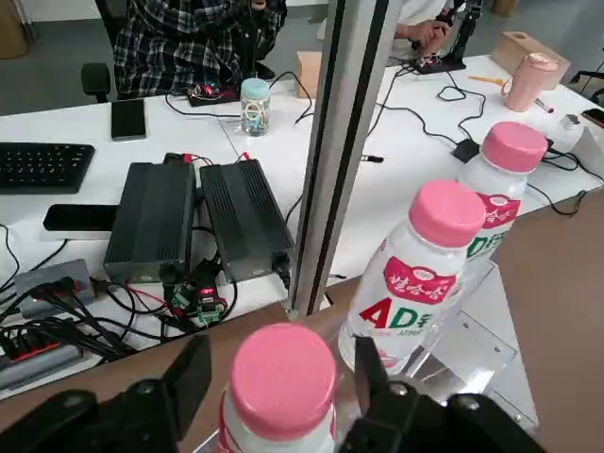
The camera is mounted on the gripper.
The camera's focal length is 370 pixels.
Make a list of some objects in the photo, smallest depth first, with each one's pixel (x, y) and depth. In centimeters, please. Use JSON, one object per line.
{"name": "white bottle pink cap", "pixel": [282, 385], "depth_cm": 13.0}
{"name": "white bottle pink cap", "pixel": [444, 213], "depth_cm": 20.1}
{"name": "white bottle pink cap", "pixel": [514, 147], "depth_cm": 25.2}
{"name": "gray power strip", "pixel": [13, 376], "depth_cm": 46.9}
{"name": "gray power strip", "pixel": [31, 308], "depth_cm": 50.5}
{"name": "black metal power supply", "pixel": [150, 240], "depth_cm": 58.7}
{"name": "black metal power supply", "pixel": [254, 240], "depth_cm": 60.9}
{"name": "black smartphone", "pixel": [76, 222], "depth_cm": 63.2}
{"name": "black keyboard", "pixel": [25, 168], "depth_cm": 71.6}
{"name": "clear jar blue lid", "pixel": [252, 88], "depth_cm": 82.2}
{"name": "black smartphone", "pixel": [127, 116], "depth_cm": 87.8}
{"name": "cardboard box", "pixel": [309, 62], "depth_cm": 99.6}
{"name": "pink tumbler", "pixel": [535, 70], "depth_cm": 103.4}
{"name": "cardboard box", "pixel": [511, 47], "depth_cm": 126.8}

